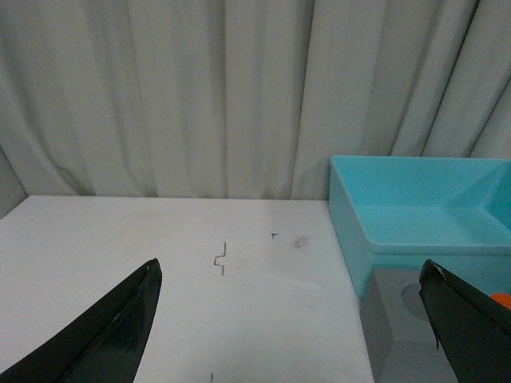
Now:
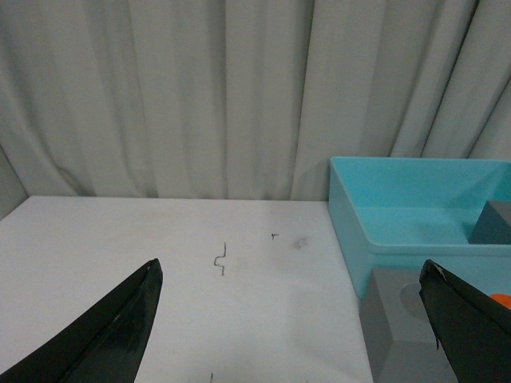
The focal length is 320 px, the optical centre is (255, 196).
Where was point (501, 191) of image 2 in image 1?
[501, 191]
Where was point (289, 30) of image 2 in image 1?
[289, 29]
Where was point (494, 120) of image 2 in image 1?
[495, 118]
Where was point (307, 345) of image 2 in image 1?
[307, 345]
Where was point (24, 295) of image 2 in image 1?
[23, 295]
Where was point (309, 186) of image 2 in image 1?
[309, 185]
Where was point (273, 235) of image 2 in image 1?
[273, 235]
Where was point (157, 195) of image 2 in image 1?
[157, 194]
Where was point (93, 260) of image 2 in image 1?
[92, 260]
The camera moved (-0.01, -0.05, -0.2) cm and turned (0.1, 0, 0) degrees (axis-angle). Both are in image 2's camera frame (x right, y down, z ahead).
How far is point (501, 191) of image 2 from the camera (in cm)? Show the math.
Same point in image 1: (501, 191)
Lens distortion: small
Corrected for the turn = (501, 191) rotated by (-0.1, 0, 0) degrees = (501, 192)
Disparity in y = 192 - 191 = 1 px, too small to triangulate
Depth ≈ 55.8 cm
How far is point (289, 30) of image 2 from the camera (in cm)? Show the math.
Same point in image 1: (289, 29)
Lens distortion: small
Corrected for the turn = (289, 29) rotated by (-0.1, 0, 0) degrees = (289, 30)
Disparity in x = 289 - 289 = 0 px, too small to triangulate
Depth ≈ 43.8 cm
